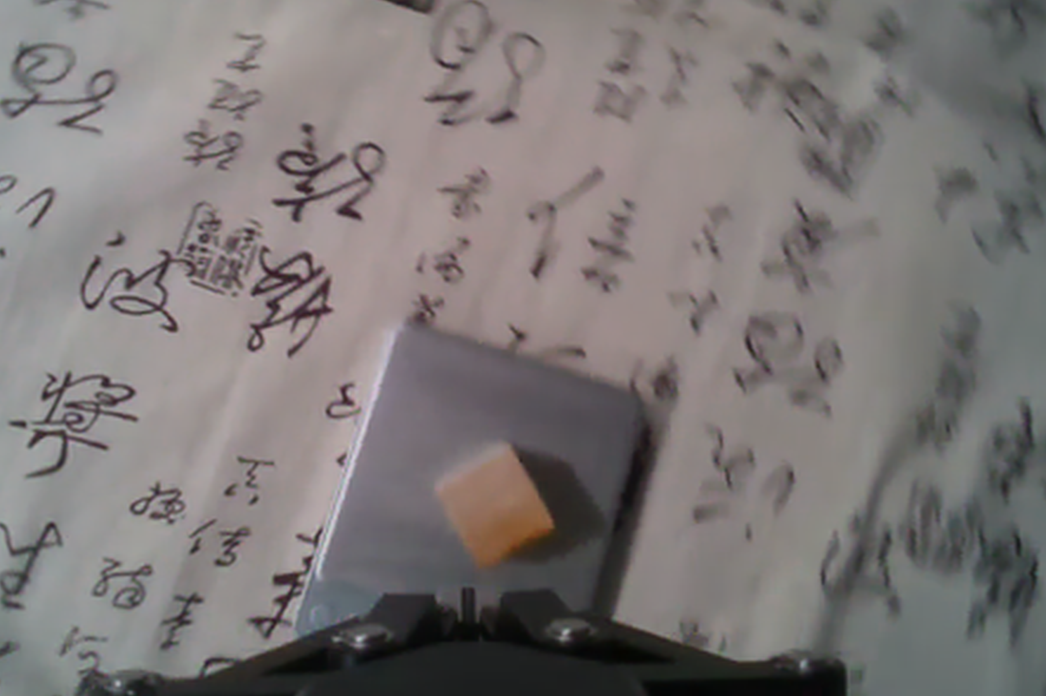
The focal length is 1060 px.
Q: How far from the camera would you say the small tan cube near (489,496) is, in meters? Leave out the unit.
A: 0.371
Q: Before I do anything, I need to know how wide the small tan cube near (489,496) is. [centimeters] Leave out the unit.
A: 3.0
